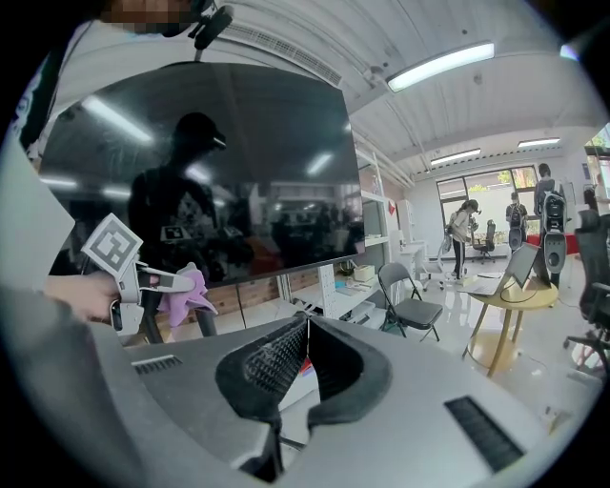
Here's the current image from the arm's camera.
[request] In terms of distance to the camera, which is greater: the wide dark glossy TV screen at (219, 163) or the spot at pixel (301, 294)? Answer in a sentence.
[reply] From the camera's viewpoint, the farther of the wide dark glossy TV screen at (219, 163) and the spot at pixel (301, 294) is the spot at pixel (301, 294).
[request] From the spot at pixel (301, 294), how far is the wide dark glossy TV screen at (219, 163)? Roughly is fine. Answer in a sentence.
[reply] The direct distance between the spot at pixel (301, 294) and the wide dark glossy TV screen at (219, 163) works out to 126 cm.
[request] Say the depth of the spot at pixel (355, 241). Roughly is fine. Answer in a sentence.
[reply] The range from the camera to the spot at pixel (355, 241) is 47 cm.
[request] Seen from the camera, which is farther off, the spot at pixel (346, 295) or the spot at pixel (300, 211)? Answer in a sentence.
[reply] Comparing how far the spot at pixel (346, 295) and the spot at pixel (300, 211) are from the camera, the farther is the spot at pixel (346, 295).
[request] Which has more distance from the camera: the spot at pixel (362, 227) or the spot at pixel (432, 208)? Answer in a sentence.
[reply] When the spot at pixel (432, 208) and the spot at pixel (362, 227) are compared by camera distance, the farther is the spot at pixel (432, 208).
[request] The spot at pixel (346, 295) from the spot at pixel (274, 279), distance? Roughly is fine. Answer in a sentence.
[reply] A straight line from the spot at pixel (346, 295) to the spot at pixel (274, 279) would be 68 cm long.
